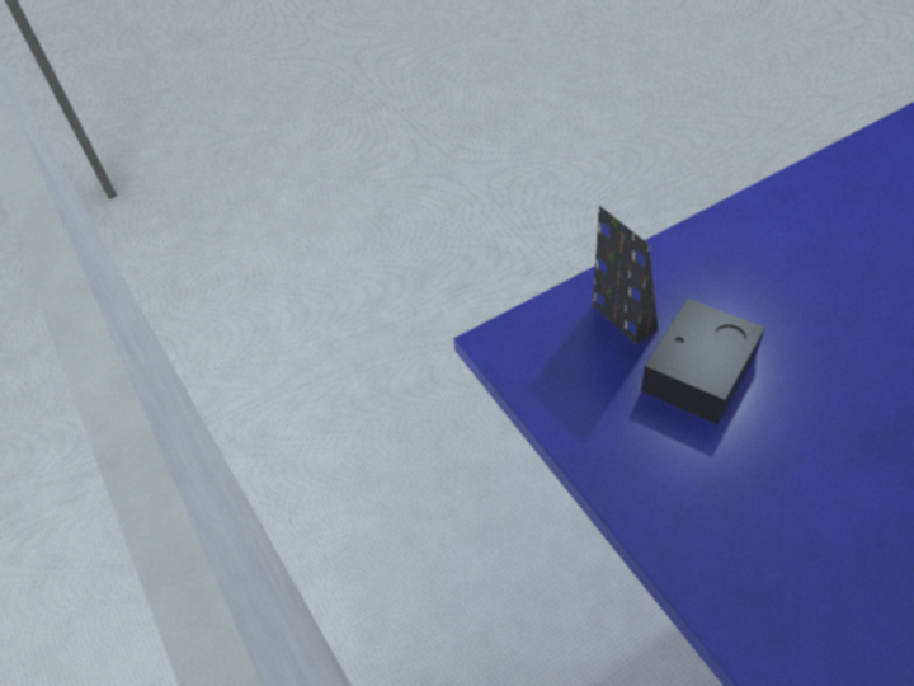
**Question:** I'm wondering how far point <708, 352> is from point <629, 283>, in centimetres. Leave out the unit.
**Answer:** 11.5

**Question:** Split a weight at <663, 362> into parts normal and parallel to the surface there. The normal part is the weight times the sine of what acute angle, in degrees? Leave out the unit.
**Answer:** 90

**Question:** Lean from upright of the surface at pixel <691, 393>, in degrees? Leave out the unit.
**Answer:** 1

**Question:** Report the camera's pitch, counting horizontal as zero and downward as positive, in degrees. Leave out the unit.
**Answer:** 50

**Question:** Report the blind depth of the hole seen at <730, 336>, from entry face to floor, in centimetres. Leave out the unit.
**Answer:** 0.3

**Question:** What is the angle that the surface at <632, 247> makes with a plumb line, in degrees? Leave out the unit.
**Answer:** 0

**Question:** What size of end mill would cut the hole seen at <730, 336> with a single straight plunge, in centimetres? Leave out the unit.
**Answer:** 3.5

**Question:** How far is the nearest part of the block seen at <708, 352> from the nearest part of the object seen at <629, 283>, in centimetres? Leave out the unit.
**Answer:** 2.1

